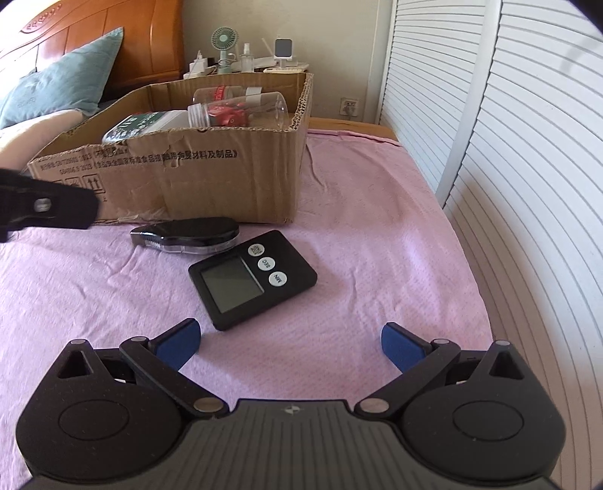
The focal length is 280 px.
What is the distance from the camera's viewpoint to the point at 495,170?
0.36 m

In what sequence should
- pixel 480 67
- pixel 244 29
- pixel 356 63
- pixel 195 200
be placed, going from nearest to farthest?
pixel 195 200
pixel 480 67
pixel 244 29
pixel 356 63

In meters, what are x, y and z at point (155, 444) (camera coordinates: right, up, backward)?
(-0.026, -0.035, -0.040)

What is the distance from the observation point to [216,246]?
0.18 meters

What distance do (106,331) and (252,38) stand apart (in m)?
1.25

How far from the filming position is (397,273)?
18.4 centimetres

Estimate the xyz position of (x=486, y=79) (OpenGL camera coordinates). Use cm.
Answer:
(34.2, 31.6, -32.6)

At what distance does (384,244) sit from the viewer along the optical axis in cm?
20.3

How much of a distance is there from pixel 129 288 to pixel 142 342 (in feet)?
0.33

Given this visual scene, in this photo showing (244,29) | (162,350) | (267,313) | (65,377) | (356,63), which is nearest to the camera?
(65,377)

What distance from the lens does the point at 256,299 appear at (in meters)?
0.16

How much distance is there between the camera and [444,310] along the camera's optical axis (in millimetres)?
158

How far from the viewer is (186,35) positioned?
34.05 inches

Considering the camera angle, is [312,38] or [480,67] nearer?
[480,67]

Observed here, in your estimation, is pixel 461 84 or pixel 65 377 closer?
pixel 65 377

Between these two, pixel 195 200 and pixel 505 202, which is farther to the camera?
pixel 505 202

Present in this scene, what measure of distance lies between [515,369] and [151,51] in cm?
127.4

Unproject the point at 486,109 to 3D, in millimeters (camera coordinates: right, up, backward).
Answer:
(340, 261, -350)

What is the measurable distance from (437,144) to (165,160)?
0.69 m

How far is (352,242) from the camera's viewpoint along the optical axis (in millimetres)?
204

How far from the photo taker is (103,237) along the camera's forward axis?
0.20 metres

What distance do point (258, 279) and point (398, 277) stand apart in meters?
0.09

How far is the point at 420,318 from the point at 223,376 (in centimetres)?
11.9
